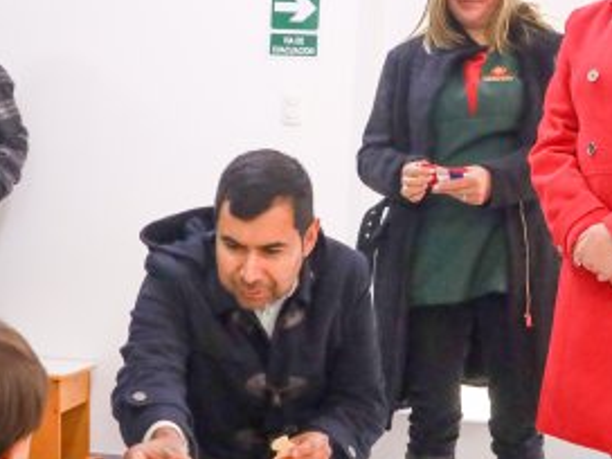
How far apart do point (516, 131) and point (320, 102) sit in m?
1.72

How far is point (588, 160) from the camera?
1919 mm

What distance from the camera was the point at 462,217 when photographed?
2.47m

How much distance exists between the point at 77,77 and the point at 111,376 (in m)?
1.14

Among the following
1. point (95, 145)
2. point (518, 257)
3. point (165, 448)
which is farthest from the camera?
point (95, 145)

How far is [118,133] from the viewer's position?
4.26 meters

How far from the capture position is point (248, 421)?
202 centimetres

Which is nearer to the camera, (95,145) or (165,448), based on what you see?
(165,448)

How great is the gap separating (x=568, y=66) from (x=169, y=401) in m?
0.91

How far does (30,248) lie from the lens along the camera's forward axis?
14.1 ft

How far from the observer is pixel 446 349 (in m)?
2.51

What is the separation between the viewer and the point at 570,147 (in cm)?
200

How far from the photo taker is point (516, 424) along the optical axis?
2.49 meters

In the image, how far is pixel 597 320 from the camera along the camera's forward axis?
1.84m

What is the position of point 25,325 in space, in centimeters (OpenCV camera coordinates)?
(-107, 36, 431)

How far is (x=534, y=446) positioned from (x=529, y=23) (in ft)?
3.12

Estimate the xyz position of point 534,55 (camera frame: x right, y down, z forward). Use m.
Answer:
(0.51, -0.39, 2.53)

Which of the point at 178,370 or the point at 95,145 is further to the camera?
the point at 95,145

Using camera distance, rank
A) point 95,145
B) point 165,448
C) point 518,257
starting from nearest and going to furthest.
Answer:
1. point 165,448
2. point 518,257
3. point 95,145

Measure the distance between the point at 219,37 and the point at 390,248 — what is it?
1.93 metres

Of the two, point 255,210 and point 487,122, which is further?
point 487,122

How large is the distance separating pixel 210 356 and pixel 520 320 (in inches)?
30.7

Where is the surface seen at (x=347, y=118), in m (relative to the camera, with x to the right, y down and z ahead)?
(0.15, -0.41, 4.16)
